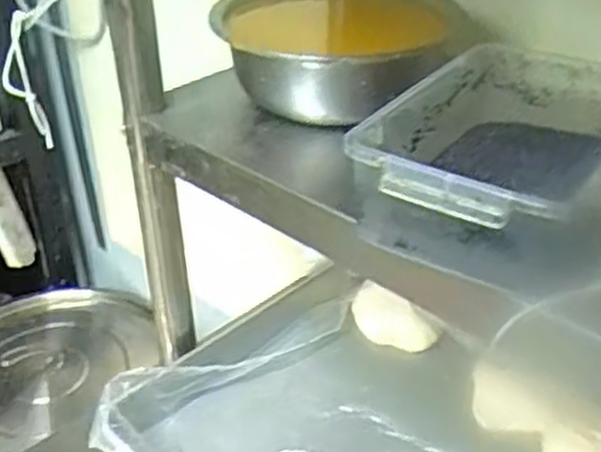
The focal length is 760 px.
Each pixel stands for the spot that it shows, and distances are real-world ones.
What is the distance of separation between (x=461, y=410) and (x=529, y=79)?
33.9 cm

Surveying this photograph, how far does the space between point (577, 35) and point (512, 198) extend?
264 millimetres

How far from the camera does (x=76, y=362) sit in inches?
54.30

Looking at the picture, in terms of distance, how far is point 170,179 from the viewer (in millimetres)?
636

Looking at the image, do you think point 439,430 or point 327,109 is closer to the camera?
point 327,109

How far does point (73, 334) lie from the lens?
1474 millimetres

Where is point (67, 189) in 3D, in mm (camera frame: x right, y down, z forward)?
(-465, -73, 1533)

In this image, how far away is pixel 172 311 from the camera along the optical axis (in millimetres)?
747

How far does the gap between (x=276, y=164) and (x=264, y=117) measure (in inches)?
1.56

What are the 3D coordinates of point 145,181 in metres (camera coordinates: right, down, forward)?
(-0.133, -0.039, 0.658)

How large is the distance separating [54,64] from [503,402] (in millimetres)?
1088

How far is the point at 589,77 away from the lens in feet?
1.74

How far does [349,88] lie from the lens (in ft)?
1.81

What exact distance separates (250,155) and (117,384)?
25.4 centimetres

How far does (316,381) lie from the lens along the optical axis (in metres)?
0.77

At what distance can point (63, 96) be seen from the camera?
159.7cm

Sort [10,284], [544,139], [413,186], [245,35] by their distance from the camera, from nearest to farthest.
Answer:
[413,186] → [544,139] → [245,35] → [10,284]

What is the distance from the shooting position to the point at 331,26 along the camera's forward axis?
2.456 ft

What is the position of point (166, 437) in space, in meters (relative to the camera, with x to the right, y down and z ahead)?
(-0.123, 0.194, 0.708)

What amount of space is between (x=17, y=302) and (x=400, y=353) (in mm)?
990

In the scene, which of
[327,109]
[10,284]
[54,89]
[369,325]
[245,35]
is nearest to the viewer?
[327,109]

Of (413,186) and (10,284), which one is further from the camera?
(10,284)
